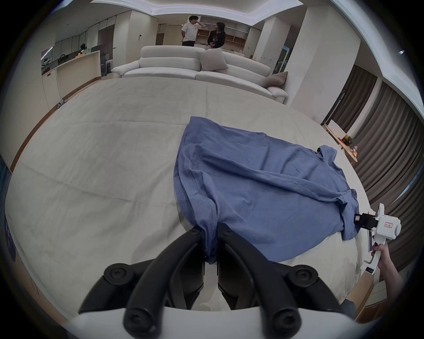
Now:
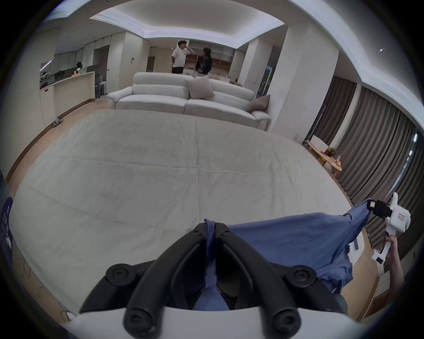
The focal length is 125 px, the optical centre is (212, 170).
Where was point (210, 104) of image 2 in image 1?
[222, 76]
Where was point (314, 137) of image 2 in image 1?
[332, 121]
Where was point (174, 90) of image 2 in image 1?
[184, 63]
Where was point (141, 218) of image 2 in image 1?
[119, 186]
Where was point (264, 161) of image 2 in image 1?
[286, 131]
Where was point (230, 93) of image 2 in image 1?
[245, 67]
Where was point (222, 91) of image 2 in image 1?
[236, 64]
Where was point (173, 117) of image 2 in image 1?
[180, 80]
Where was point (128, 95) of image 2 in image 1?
[135, 68]
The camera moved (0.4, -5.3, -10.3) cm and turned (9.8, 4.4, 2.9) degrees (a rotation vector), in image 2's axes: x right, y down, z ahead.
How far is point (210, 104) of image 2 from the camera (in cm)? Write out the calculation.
Match in image 1: (222, 76)
Lens distortion: too large to triangulate
Depth by eye: about 175.7 cm
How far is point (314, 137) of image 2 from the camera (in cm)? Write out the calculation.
Match in image 1: (332, 121)
Lens distortion: too large to triangulate
Depth by eye: about 154.0 cm
